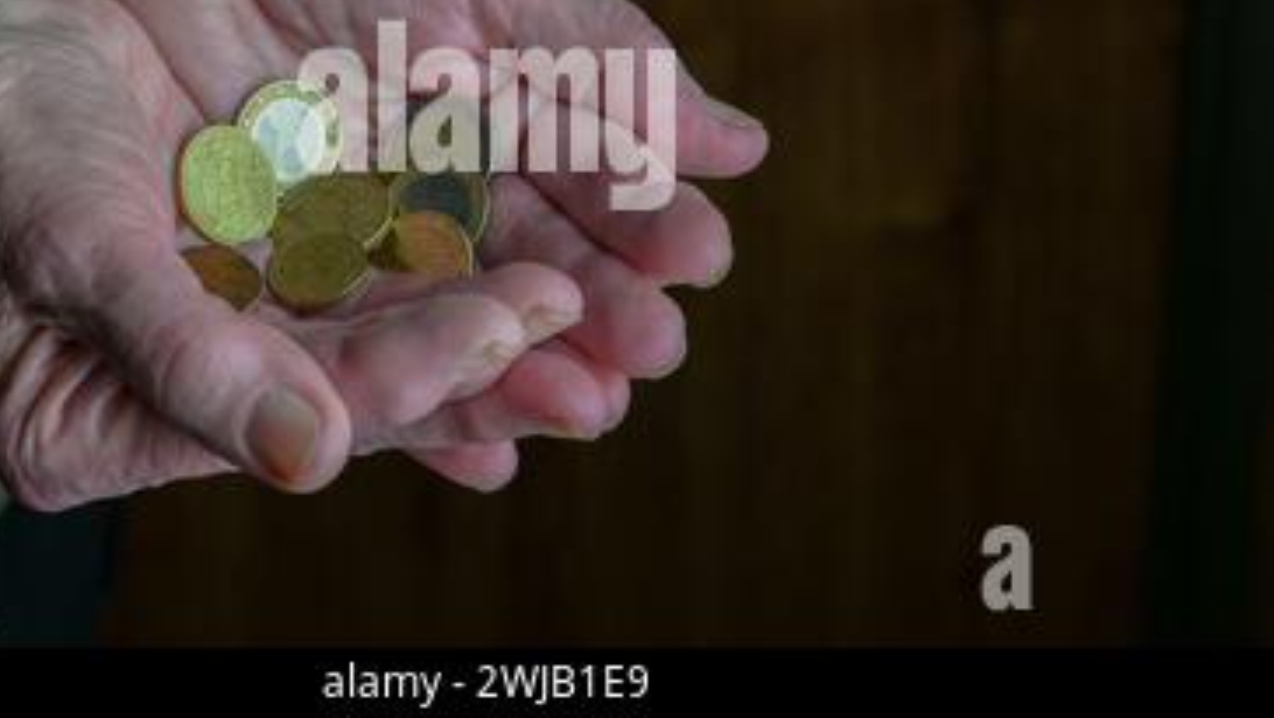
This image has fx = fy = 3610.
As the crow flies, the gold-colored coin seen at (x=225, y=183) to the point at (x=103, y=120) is 6 cm.
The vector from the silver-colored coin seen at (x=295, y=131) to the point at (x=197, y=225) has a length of 4 cm.
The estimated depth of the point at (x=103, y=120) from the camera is 67 cm.
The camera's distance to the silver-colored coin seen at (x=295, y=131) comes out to 75 cm.
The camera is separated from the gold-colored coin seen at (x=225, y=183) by 73 cm.
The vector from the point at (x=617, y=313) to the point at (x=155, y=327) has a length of 11 cm.
